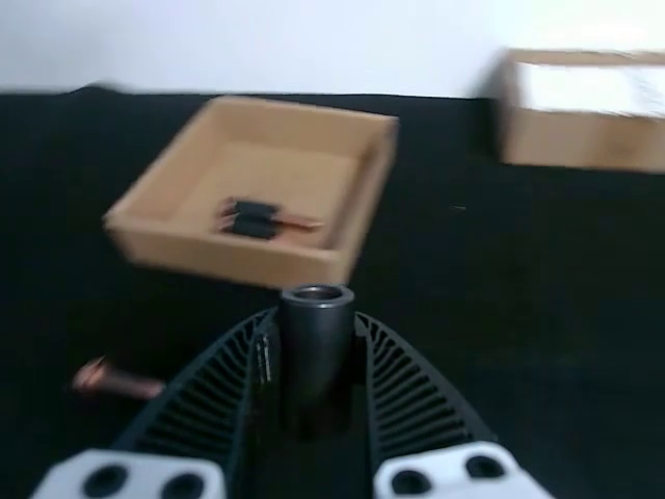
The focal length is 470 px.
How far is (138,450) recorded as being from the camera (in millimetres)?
81

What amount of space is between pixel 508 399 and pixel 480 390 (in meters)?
0.015

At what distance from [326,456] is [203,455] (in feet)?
0.587

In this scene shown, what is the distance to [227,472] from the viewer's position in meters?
0.078

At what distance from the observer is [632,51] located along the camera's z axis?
0.418 meters

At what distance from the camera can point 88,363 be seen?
29.4 cm

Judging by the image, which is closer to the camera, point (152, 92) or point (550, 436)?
point (550, 436)

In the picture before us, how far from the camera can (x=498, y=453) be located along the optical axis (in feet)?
0.258

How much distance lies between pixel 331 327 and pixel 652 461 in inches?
8.36

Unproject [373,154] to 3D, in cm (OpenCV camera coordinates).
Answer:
(3.9, -7.4, 39.6)

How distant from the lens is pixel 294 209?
0.367 meters

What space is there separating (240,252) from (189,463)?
23.6 cm

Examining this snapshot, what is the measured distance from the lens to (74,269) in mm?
349

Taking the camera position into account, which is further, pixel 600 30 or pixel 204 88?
pixel 204 88

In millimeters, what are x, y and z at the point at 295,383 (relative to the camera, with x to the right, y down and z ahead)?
(-8, 36, 121)

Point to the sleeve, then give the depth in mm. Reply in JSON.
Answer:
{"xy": [314, 337], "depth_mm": 117}

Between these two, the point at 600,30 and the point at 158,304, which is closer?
the point at 158,304

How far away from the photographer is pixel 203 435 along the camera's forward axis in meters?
0.086
